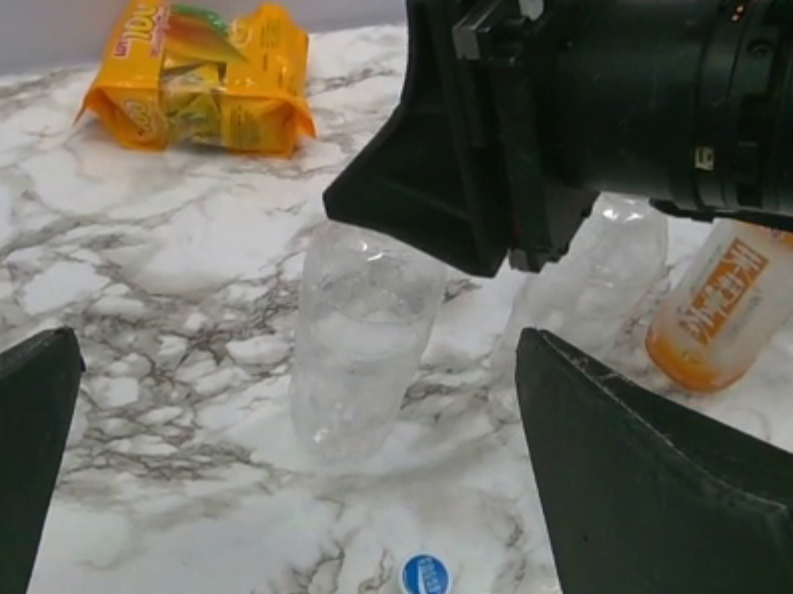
If the gripper were to line up with the white cap near (423, 577), would it shift left or right? Reply in plain English.

Right, no doubt.

how far is the orange bottle near (751, 273) off the gripper centerline, left or right in metres? Round it. Reply in plain English.

0.24 m right.

In the direction the gripper is pointing, how far off is the white cap near (423, 577) in metres? Round it. Reply in plain English.

0.05 m in the pointing direction.

